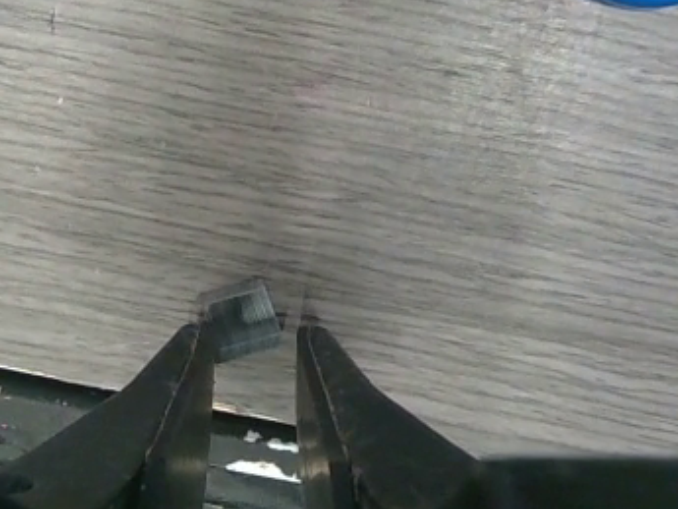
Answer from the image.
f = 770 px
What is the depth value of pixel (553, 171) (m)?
about 0.142 m
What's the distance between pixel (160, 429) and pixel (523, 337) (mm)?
about 85 mm
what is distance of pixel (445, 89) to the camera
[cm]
about 13.5 cm
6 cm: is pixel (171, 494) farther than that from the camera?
yes
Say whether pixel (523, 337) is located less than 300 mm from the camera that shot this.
yes
